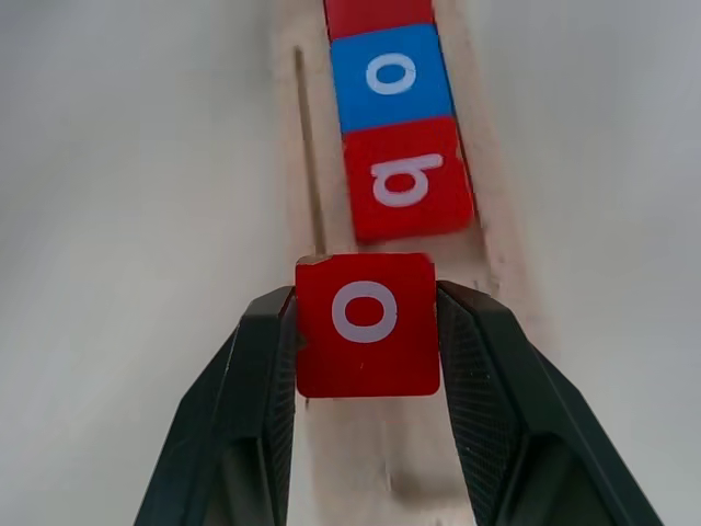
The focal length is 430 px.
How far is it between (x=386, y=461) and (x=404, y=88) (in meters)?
0.099

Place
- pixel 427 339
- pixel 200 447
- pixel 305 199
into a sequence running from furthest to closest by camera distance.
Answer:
pixel 305 199, pixel 427 339, pixel 200 447

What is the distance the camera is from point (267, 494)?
2.52 inches

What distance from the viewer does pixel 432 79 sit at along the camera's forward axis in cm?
11.7

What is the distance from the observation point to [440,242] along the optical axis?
11.6cm

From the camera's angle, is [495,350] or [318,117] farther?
[318,117]

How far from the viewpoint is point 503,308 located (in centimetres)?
8.2

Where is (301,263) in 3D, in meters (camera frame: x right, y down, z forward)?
(-0.010, 0.000, 0.099)

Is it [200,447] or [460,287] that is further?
[460,287]

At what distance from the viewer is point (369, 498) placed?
0.108 metres

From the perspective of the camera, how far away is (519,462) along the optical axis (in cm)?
6.0

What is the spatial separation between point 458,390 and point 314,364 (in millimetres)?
31

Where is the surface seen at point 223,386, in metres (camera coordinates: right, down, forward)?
(-0.018, 0.019, 0.065)

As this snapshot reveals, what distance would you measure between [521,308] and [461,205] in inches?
1.27

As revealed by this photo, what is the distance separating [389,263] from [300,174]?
0.054m

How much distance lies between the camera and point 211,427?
0.197ft

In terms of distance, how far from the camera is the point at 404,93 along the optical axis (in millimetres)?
118

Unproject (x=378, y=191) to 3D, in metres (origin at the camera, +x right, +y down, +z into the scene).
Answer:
(0.009, -0.019, 0.112)

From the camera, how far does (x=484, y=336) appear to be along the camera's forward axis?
2.82 inches

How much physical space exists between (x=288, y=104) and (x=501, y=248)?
7.9 cm

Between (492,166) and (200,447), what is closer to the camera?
(200,447)

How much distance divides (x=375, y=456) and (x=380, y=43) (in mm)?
112

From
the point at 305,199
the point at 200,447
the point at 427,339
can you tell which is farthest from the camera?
the point at 305,199
